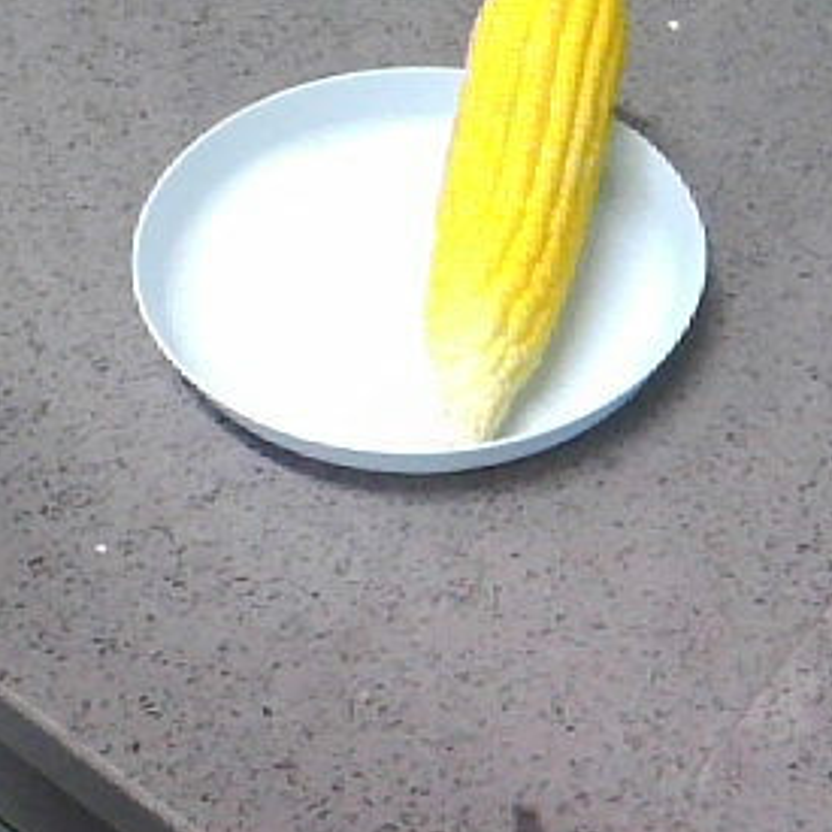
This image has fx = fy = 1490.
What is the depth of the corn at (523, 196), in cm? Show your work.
Physical size ≈ 4.6 cm
Endpoints: (445, 181), (591, 210)
Size in pixels = √((591 − 445)² + (210 − 181)²) = 149 px
Distance = focal length × physical size / size in pixels = 1490 × 4.6 / 149 = 46.0 cm
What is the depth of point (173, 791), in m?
0.38
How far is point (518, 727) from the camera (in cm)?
39.6
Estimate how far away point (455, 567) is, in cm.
42.7
